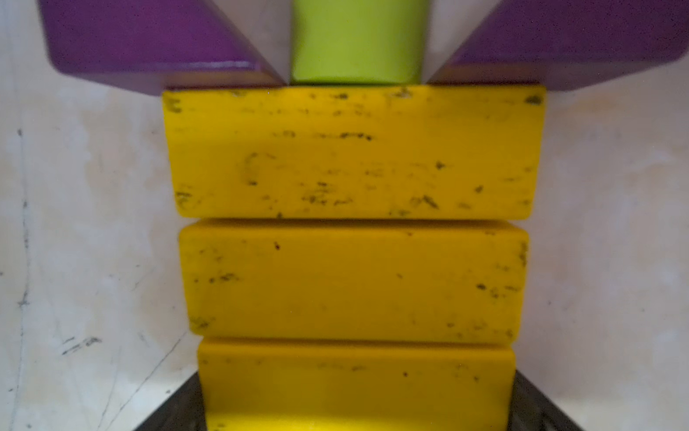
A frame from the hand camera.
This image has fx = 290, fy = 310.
Q: Is the lime-green cylinder at [358, 22] farther from the camera than point [135, 105]?
A: No
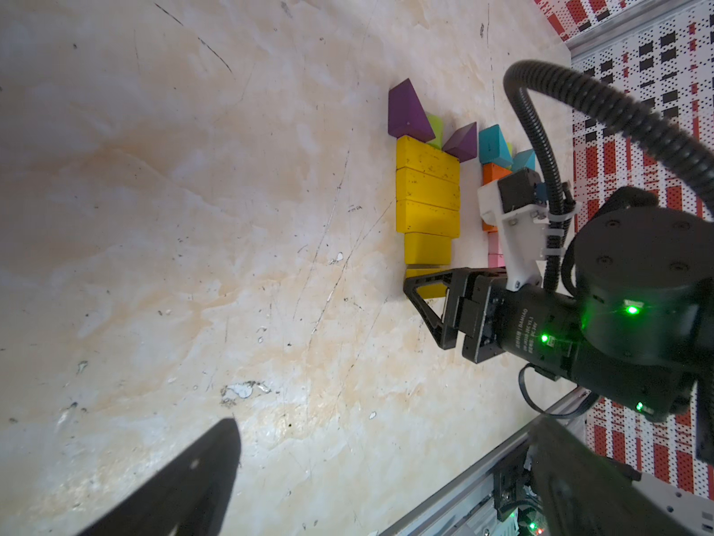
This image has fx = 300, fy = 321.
Q: Is point [656, 107] farther from the camera than point [346, 87]?
A: Yes
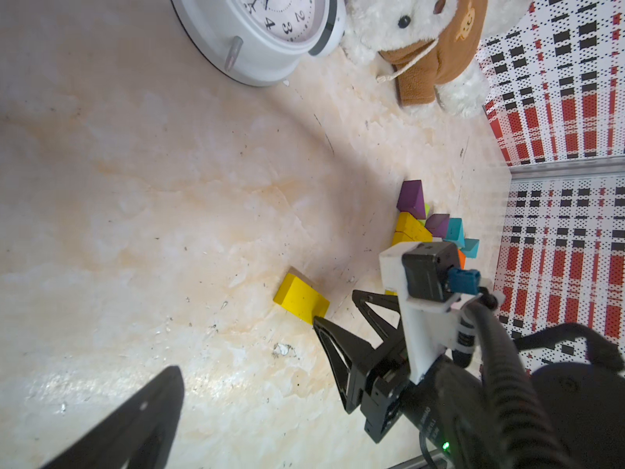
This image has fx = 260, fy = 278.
Q: Is point [502, 449] farther from the camera than the clock at [268, 61]?
A: No
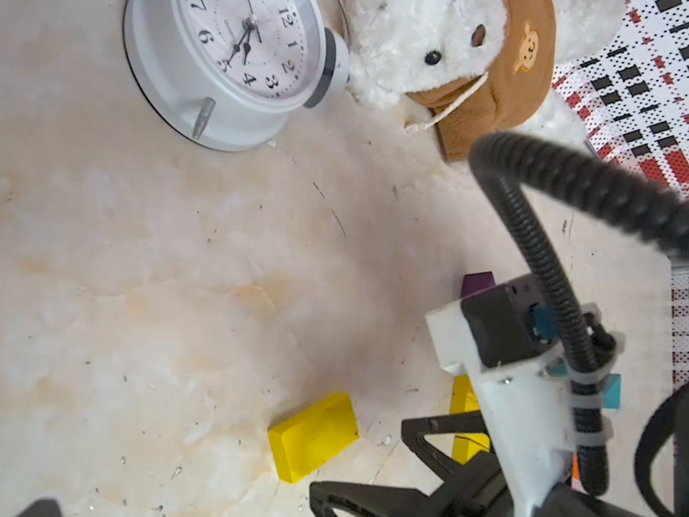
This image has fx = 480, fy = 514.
Q: Is the teddy bear at [446, 17] farther from the camera than the white alarm clock at [236, 33]?
A: Yes
